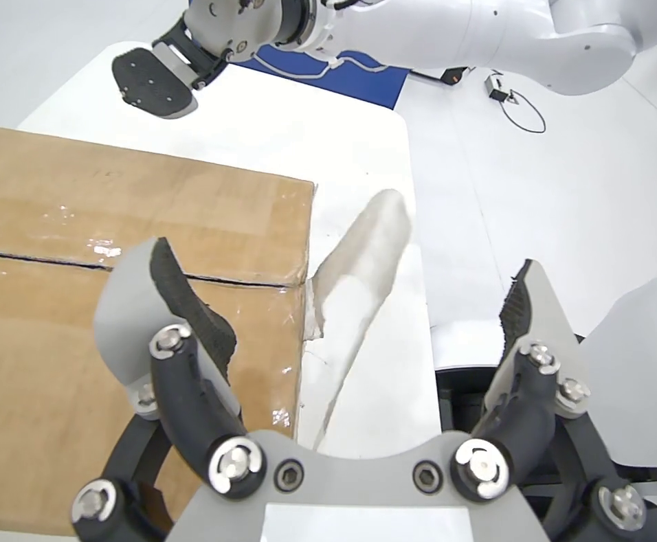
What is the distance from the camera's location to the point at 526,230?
1596 mm

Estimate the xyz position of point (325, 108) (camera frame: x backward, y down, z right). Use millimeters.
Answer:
(-634, -321, -7)

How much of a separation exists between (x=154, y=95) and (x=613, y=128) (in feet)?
12.219

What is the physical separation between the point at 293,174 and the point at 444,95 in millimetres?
2201

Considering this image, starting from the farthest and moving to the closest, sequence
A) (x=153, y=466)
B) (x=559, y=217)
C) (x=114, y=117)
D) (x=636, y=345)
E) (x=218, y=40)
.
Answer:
(x=559, y=217)
(x=114, y=117)
(x=636, y=345)
(x=218, y=40)
(x=153, y=466)

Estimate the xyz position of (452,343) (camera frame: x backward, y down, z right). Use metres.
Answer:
(-0.792, 0.178, 0.302)

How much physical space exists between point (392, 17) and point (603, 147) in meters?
3.021

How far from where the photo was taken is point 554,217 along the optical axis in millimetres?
1701

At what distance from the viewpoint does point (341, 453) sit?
32.0 cm

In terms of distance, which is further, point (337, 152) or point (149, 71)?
point (337, 152)

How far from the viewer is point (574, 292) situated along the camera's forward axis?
1433mm

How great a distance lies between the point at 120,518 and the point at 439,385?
0.822 meters

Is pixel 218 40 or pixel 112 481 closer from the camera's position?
pixel 112 481

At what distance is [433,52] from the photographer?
12.95 inches

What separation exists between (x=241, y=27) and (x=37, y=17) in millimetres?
2448

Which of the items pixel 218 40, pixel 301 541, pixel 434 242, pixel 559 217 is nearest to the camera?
pixel 301 541

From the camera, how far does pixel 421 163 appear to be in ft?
5.624

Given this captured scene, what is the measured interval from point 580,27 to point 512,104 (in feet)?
8.544

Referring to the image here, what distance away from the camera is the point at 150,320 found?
3.36 inches

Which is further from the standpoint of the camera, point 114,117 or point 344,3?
point 114,117

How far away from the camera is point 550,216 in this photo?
1700 millimetres

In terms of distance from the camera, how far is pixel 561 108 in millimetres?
2531

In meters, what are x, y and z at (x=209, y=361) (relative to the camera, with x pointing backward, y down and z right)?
(-0.083, 0.022, -0.029)
